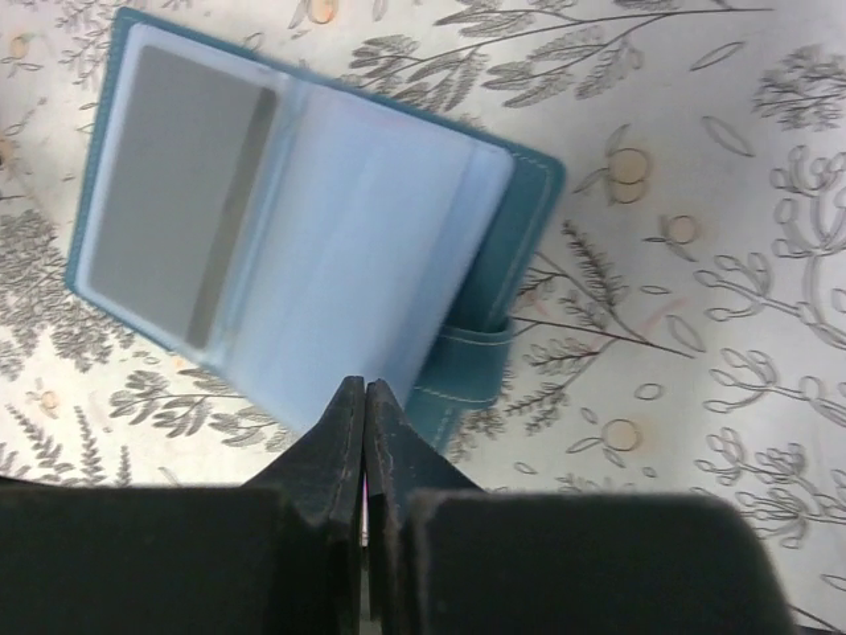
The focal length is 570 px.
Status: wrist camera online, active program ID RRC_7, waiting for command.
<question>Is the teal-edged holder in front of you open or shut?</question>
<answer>Open.</answer>
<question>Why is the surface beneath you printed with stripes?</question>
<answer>It isn't striped; it has a plant pattern.</answer>
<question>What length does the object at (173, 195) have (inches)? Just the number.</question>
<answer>3.3</answer>
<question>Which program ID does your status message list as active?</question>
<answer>The active program ID is RRC_7.</answer>
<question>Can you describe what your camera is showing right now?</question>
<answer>My dark gripper is over an open teal holder with pale, plastic-looking panels inside, lying on a light surface printed with leaves and berries.</answer>
